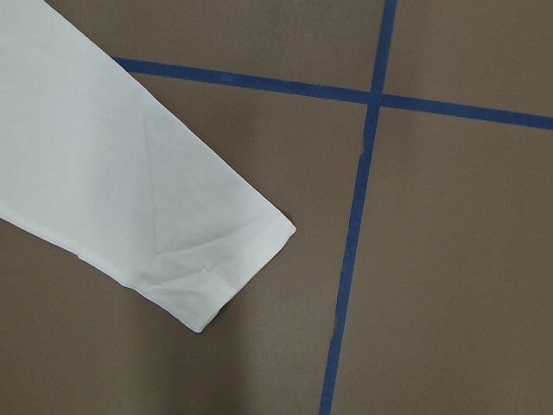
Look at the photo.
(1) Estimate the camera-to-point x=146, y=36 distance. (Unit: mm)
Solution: Point x=146, y=36 sits about 322 mm away.
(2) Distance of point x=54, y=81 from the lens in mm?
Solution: Approximately 325 mm.
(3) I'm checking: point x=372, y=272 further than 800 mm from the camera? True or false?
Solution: False.
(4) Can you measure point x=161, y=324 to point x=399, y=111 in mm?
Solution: Roughly 270 mm.
